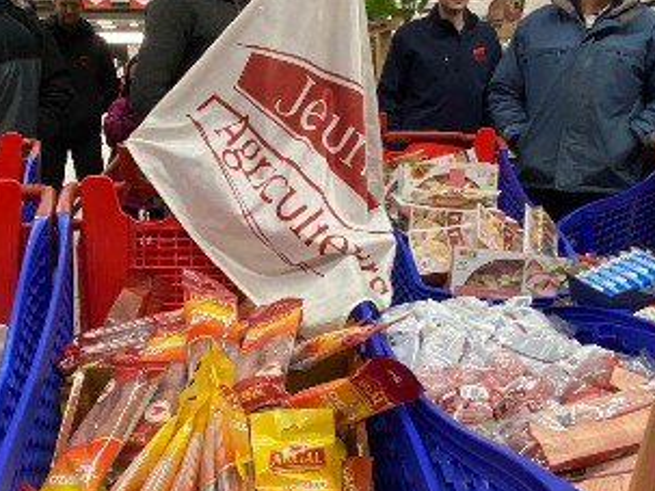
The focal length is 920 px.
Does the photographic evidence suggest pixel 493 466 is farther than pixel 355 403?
No

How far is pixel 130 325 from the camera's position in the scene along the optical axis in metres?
1.79

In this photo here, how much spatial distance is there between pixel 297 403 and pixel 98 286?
0.69 m

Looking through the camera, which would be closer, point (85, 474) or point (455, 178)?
point (85, 474)

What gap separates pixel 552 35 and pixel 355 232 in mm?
1727

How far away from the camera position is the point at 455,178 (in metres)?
2.52

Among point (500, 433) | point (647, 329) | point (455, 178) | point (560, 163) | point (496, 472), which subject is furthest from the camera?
point (560, 163)

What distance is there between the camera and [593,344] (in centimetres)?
173

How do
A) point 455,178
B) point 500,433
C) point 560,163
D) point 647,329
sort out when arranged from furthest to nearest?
point 560,163
point 455,178
point 647,329
point 500,433

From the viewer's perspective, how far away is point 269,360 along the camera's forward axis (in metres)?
1.65

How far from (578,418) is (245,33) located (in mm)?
1078

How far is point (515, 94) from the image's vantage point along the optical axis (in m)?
3.58

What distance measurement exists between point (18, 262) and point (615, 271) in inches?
48.6

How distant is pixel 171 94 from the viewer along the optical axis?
1939mm

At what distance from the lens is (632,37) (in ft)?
10.5

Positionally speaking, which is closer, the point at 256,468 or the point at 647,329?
the point at 256,468

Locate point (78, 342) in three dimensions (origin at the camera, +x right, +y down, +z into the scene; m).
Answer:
(-0.48, 0.19, 1.74)

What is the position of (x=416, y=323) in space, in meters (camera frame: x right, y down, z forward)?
(0.17, 0.15, 1.76)

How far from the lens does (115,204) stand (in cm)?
199

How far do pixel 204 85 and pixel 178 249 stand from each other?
370 mm

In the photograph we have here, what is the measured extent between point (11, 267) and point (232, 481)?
2.62 ft

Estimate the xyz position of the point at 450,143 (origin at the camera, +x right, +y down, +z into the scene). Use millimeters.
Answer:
(453, -378, 3472)

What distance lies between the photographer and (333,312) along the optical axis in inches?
73.7
